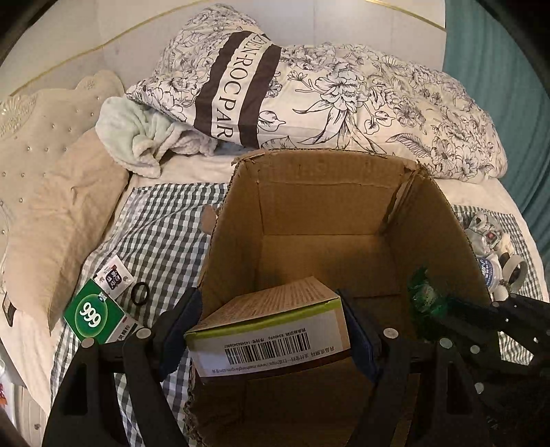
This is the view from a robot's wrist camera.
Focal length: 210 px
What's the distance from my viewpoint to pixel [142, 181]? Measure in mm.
It's about 462 millimetres away.
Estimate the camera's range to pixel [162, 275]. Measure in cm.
Pixel [162, 275] sits about 29.9 centimetres away.
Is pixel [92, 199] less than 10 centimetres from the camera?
No
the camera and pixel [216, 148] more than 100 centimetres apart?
No
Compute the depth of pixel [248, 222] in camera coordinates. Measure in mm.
Somewhere near 237 millimetres.
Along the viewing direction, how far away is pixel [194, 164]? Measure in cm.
About 49.0 centimetres from the camera.
